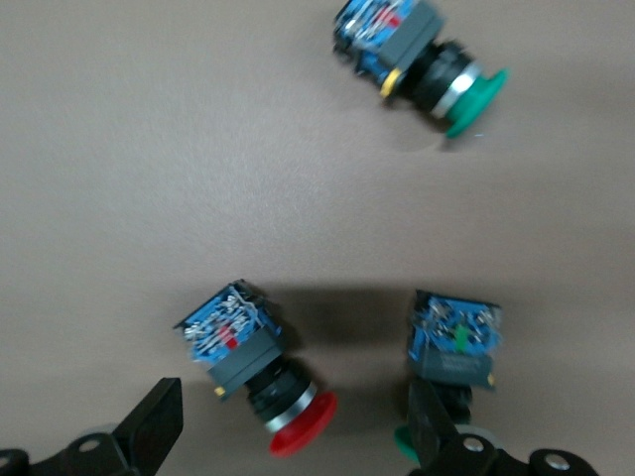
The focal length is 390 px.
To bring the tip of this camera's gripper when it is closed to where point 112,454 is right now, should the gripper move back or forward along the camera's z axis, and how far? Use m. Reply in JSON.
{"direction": "back", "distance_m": 0.065}

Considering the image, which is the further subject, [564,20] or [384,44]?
[564,20]

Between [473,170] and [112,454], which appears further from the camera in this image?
[473,170]

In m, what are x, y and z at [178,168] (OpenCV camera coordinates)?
(-0.072, -0.038, 0.194)

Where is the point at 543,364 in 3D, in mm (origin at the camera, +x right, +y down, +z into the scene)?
(121, 66, 207)

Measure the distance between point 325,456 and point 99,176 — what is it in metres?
0.187

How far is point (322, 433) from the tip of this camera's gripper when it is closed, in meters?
0.056

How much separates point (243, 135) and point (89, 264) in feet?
0.335

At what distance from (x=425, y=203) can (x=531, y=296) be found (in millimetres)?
77

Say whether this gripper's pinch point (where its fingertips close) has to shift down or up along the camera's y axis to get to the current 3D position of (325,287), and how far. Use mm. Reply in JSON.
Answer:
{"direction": "up", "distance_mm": 39}

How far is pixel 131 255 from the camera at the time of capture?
0.640ft

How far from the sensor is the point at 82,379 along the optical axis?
7.71 inches

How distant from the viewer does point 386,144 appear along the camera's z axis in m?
0.199

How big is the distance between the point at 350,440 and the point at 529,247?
0.141 m

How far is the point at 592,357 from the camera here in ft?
0.683

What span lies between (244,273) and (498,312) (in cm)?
12.7

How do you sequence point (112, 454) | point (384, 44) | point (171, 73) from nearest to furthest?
point (112, 454) < point (384, 44) < point (171, 73)

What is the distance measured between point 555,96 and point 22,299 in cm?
29.7

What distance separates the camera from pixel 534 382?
0.680 feet

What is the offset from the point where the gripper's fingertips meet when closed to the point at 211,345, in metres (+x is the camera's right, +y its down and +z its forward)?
(-0.038, -0.017, 0.005)

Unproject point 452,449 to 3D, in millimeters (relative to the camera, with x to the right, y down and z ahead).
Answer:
(35, 56, 102)

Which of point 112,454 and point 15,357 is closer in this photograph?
point 112,454

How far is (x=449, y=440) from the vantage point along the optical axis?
11.0 cm

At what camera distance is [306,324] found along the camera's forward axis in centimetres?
20.1

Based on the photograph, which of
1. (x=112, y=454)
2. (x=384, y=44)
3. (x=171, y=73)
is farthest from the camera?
(x=171, y=73)

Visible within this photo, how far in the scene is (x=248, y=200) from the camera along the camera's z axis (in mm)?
196

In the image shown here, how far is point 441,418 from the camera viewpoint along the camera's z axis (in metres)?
0.118
